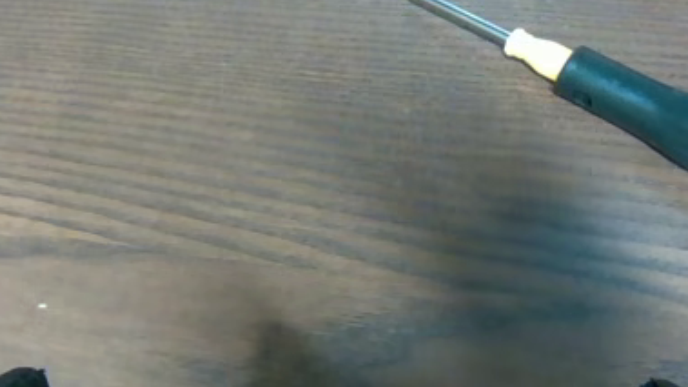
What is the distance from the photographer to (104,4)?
0.878ft

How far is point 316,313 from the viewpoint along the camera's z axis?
0.187 m

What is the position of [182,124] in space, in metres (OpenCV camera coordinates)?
(-0.063, -0.027, 0.229)

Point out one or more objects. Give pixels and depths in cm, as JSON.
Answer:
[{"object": "dark-handled screwdriver", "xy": [630, 97], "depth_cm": 19.3}]

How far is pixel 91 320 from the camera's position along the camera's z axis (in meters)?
0.195

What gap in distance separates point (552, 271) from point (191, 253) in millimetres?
119

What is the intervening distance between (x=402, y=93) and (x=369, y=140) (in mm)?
24

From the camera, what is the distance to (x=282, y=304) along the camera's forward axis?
0.621 ft

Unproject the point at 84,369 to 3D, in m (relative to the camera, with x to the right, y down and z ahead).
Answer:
(-0.083, 0.056, 0.187)

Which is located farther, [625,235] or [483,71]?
[483,71]

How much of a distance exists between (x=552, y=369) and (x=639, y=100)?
91 millimetres

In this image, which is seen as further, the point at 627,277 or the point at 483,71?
the point at 483,71

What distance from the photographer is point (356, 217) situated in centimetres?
20.0

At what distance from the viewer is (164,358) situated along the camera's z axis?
0.186 m

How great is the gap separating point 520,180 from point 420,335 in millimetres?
63

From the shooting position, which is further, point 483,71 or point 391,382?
point 483,71

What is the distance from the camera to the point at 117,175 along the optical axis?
0.222 meters

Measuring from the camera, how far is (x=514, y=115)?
211mm
